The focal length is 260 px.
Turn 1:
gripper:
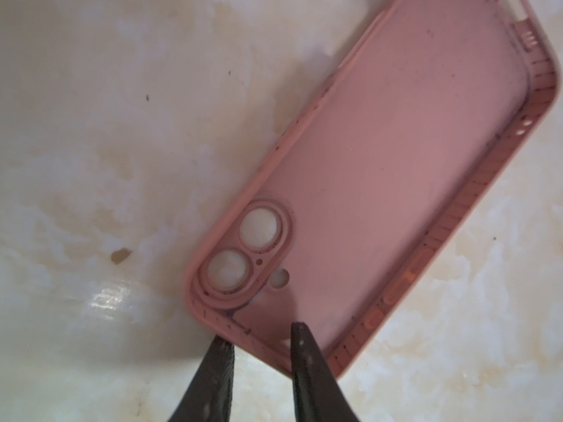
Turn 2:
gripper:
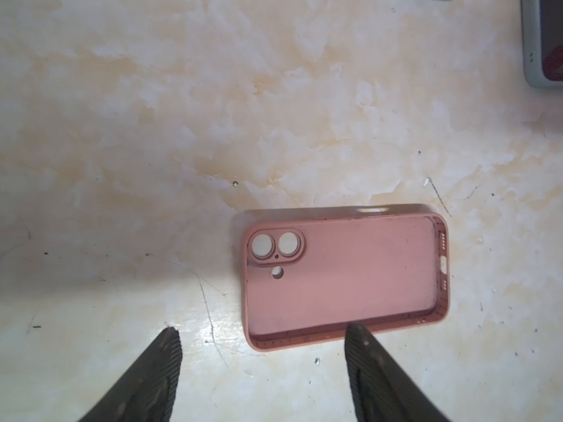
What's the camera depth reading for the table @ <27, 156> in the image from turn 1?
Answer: I'd estimate 68 millimetres.
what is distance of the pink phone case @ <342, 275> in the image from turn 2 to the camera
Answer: About 185 millimetres.
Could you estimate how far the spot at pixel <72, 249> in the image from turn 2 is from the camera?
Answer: The spot at pixel <72, 249> in the image from turn 2 sits about 138 millimetres away.
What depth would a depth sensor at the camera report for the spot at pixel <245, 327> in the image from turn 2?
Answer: Its depth is about 163 millimetres.
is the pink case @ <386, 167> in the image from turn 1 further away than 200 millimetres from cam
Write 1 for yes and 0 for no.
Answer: 0
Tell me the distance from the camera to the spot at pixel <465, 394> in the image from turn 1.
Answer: About 143 millimetres from the camera.
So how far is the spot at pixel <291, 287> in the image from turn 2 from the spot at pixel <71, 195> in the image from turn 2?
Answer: It comes to 142 millimetres.
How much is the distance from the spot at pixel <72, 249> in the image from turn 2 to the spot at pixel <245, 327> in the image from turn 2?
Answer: 110 millimetres
